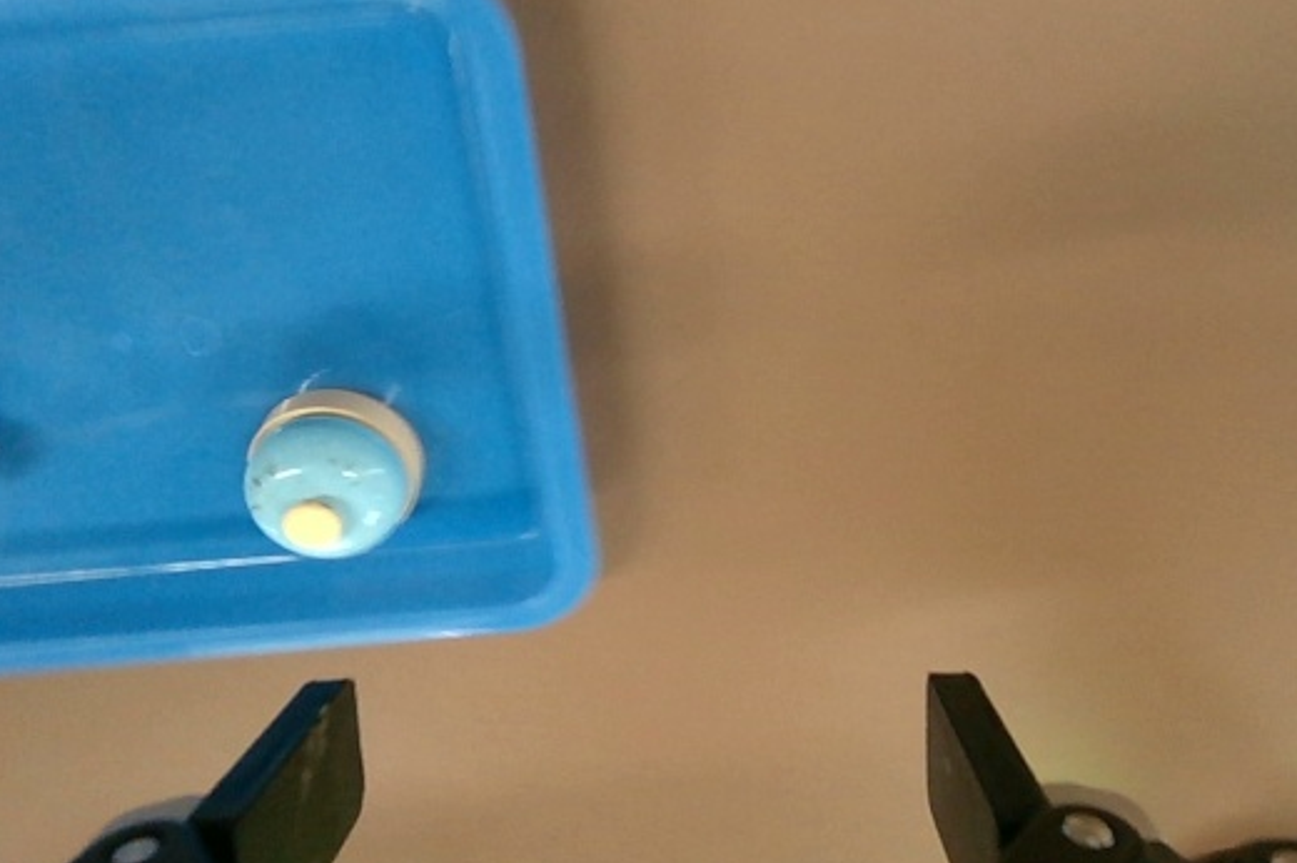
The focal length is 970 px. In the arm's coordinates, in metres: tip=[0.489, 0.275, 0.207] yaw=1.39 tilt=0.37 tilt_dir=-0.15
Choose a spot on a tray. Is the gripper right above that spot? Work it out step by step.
Tray: at (215, 183)
Going straight down, the gripper lands at: (661, 243)
Error right in the image ≈ -0.150 m
Error up in the image ≈ 0.027 m
Image right, in the arm's axes = (cos(yaw), sin(yaw)) = (cos(1.39), sin(1.39)) = (0.180, 0.984)
Image up, in the arm's axes = (-sin(yaw), cos(yaw)) = (-0.984, 0.180)
Move = error right · image right + error up · image up = -0.150 · (0.180, 0.984) + 0.027 · (-0.984, 0.180) = (-0.054, -0.143) m
Target = tip + move = (0.489, 0.275) + (-0.054, -0.143) = (0.435, 0.132) m
Length of the move = √((-0.054)² + (-0.143)²) = 0.153 m
Lined up (within 0.02 m)? 0.153 ≥ 0.02, so no
